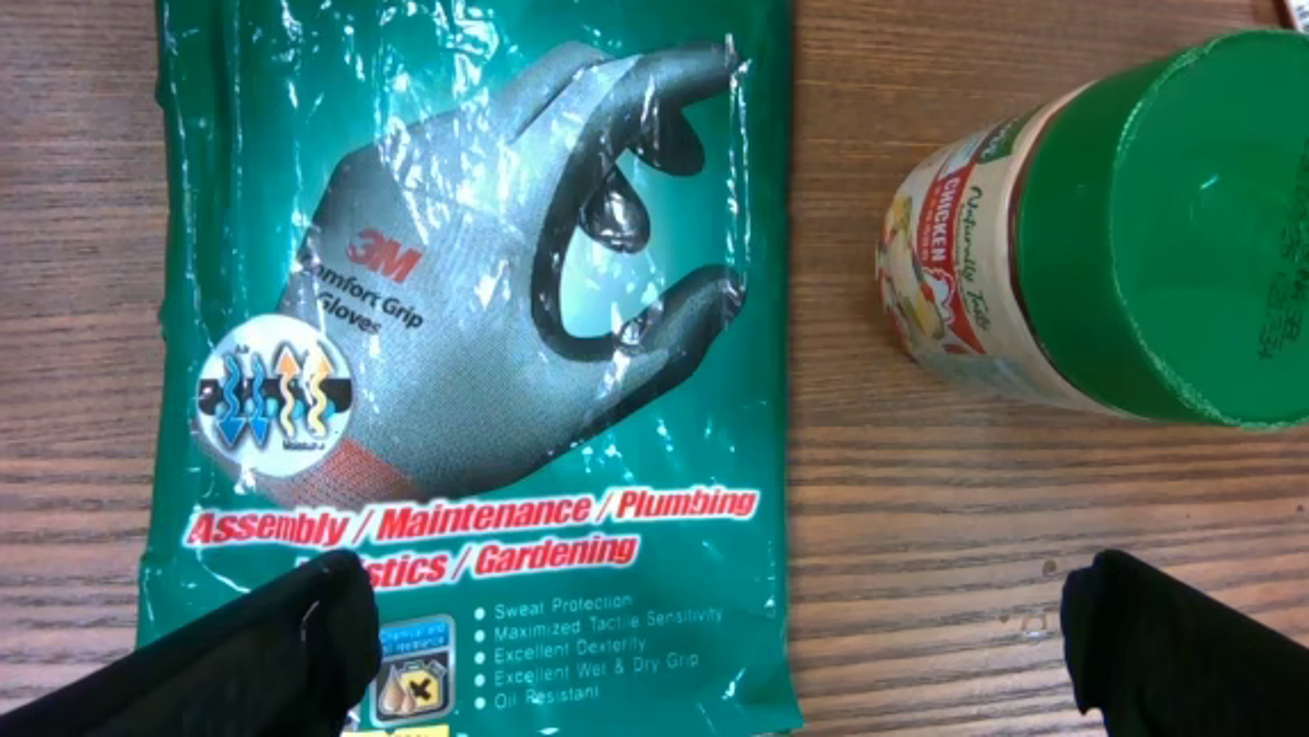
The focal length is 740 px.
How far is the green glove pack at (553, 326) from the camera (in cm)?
15.5
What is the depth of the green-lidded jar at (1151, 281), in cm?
12.2
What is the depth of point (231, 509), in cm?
14.4
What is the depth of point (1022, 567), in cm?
20.5
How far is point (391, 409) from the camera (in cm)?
15.0
